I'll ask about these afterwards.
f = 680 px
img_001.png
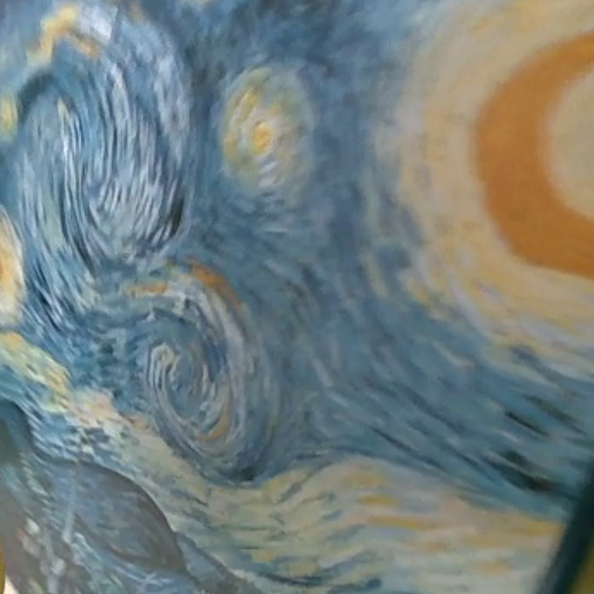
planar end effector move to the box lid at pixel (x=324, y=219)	right: 1 mm and up: 47 mm
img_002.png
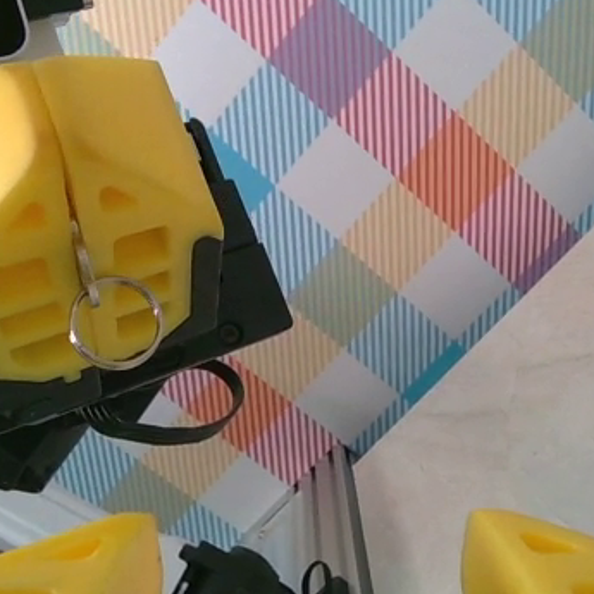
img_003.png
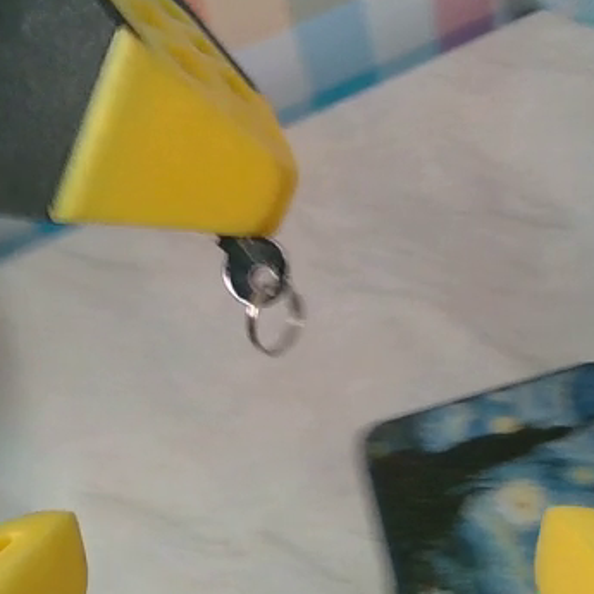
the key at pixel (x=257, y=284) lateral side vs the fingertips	left
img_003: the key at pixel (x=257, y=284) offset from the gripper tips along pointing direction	57 mm
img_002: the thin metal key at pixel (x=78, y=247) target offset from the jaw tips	left: 35 mm, up: 33 mm and forward: 27 mm
